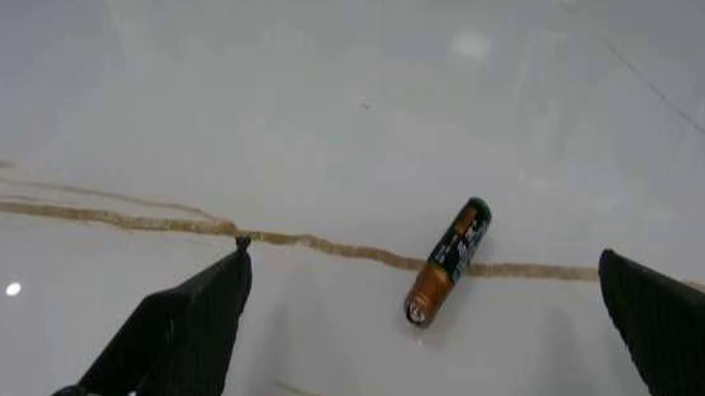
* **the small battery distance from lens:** 13.0 cm
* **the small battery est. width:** 1.1 cm
